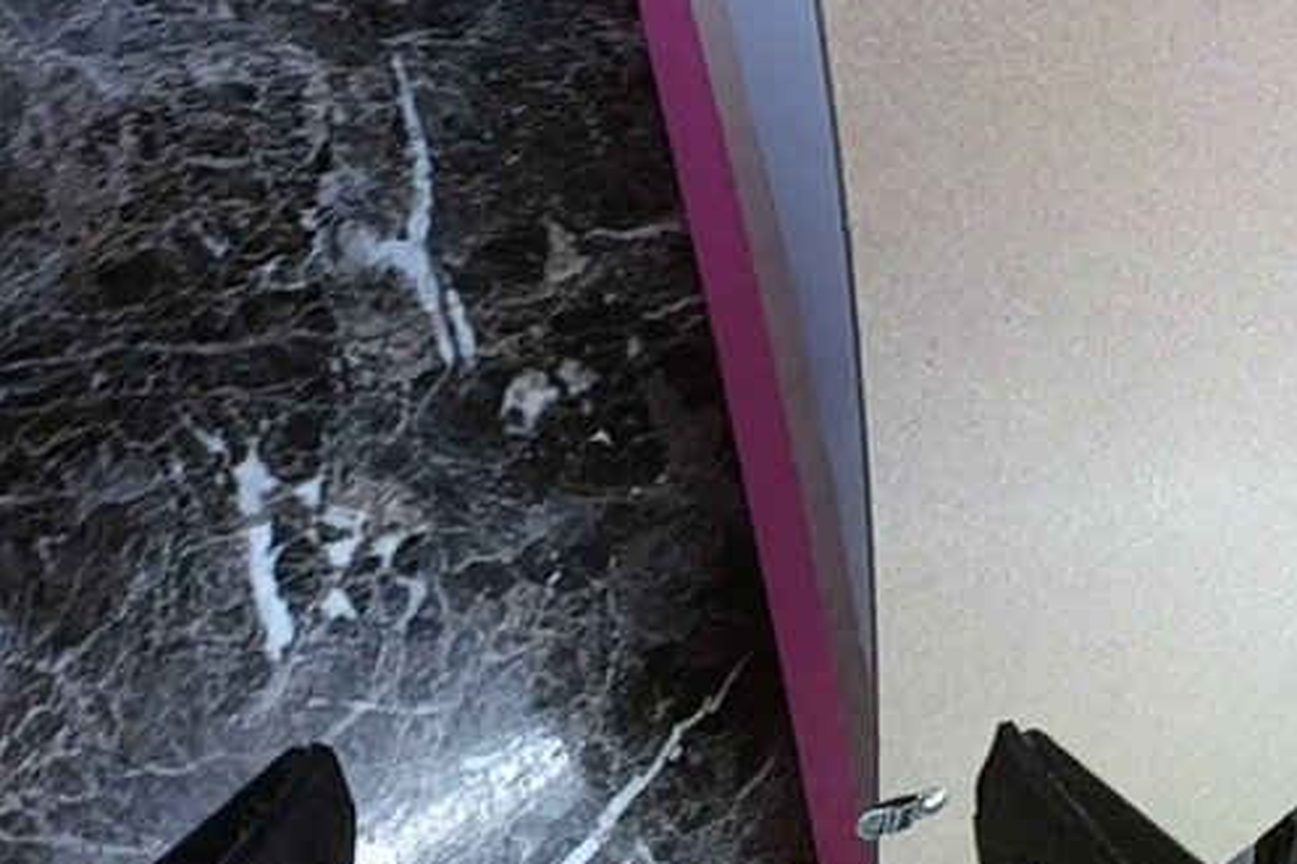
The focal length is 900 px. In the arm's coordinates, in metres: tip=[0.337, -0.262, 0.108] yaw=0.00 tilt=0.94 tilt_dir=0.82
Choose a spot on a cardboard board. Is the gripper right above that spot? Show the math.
Cardboard board: at (1156, 137)
Going straight down, the gripper lands at: (337, 673)
Error right in the picture: about 0.115 m
Error up in the picture: about 0.105 m
Picture right, in the arm's axes = (cos(yaw), sin(yaw)) = (cos(0.00), sin(0.00)) = (1.000, 0.000)
Picture up, in the arm's axes = (-sin(yaw), cos(yaw)) = (0.000, 1.000)
Move = error right * picture right + error up * picture up = 0.115 * (1.000, 0.000) + 0.105 * (0.000, 1.000) = (0.115, 0.105) m
Target = tip + move = (0.337, -0.262) + (0.115, 0.105) = (0.452, -0.157) m
Length of the move = sqrt(0.115^2 + 0.105^2) = 0.156 m
Lined up (within 0.02 m)? 0.156 >= 0.02, so no
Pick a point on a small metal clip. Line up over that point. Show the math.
Small metal clip: at (893, 815)
Going straight down, the gripper lands at: (337, 673)
Error right in the picture: about 0.096 m
Error up in the picture: about -0.036 m
Picture right, in the arm's axes = (cos(yaw), sin(yaw)) = (cos(0.00), sin(0.00)) = (1.000, 0.000)
Picture up, in the arm's axes = (-sin(yaw), cos(yaw)) = (0.000, 1.000)
Move = error right * picture right + error up * picture up = 0.096 * (1.000, 0.000) + (-0.036) * (0.000, 1.000) = (0.096, -0.036) m
Target = tip + move = (0.337, -0.262) + (0.096, -0.036) = (0.433, -0.298) m
Length of the move = sqrt(0.096^2 + (-0.036)^2) = 0.103 m
Lined up already (within 0.02 m)? 0.103 >= 0.02, so no
